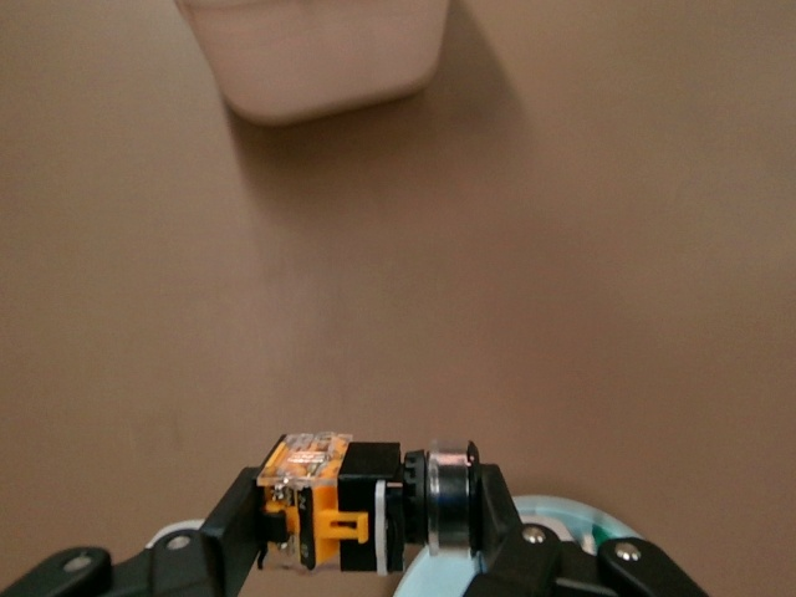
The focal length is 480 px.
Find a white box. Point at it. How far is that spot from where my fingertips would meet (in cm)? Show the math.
Where the fingertips would meet: at (371, 486), depth ≈ 16.4 cm
White box: at (291, 61), depth ≈ 35.0 cm
Ahead = object depth − fingertip depth = 35.0 − 16.4 = 18.6 cm
Right of the fingertips ≈ -7.0 cm
Down from the fingertips ≈ -23.9 cm
Straight-line distance = √(ahead² + right² + down²) = √(18.6² + (-7.0)² + (-23.9)²) = 31.1 cm
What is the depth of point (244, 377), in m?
0.333
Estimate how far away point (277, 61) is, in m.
0.345
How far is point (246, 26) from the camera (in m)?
0.306
